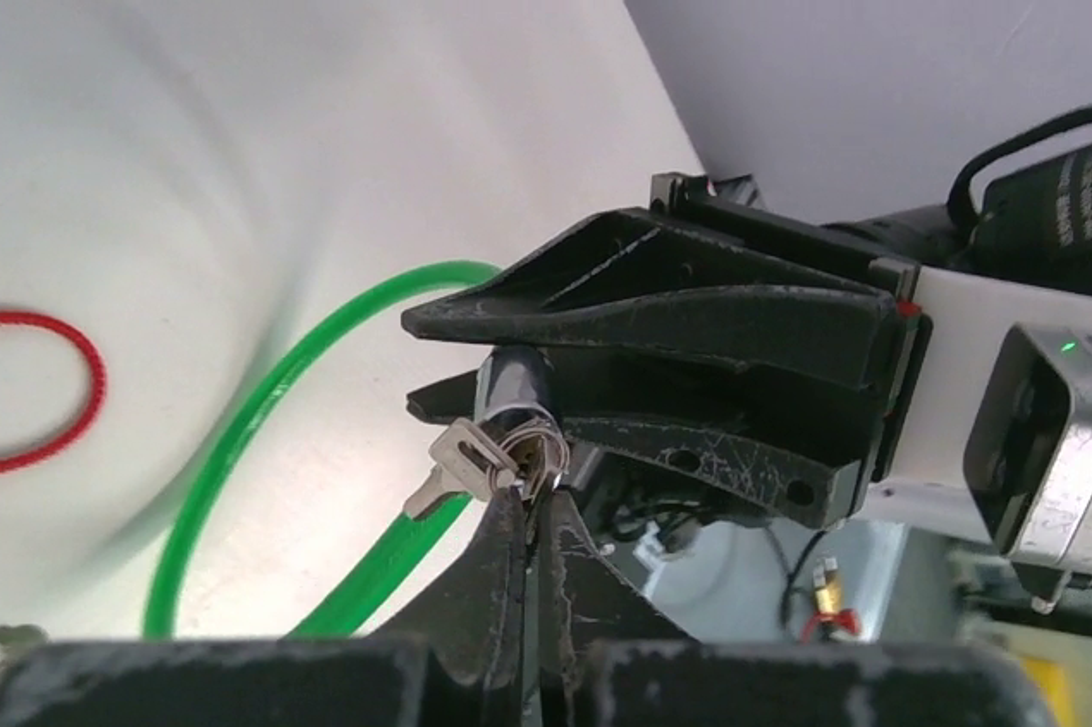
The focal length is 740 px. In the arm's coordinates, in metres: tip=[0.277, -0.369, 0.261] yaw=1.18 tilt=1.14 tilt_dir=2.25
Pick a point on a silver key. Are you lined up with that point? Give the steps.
Silver key: at (475, 471)
Spot straight below the gripper: (130, 473)
Offset right in the picture ~ -0.008 m (measured in the arm's xy plane; from this camera angle, the point appears right of the landing spot)
Offset up in the picture ~ 0.006 m
Picture right, in the arm's axes = (cos(yaw), sin(yaw)) = (cos(1.18), sin(1.18)) = (0.381, 0.925)
Picture up, in the arm's axes = (-sin(yaw), cos(yaw)) = (-0.925, 0.381)
Move = offset right * picture right + offset up * picture up = -0.008 * (0.381, 0.925) + 0.006 * (-0.925, 0.381) = (-0.009, -0.005) m
Target = tip + move = (0.277, -0.369) + (-0.009, -0.005) = (0.268, -0.374) m
Length of the move = sqrt((-0.009)**2 + (-0.005)**2) = 0.010 m
Lined up (within 0.02 m)? 0.010 < 0.02, so yes
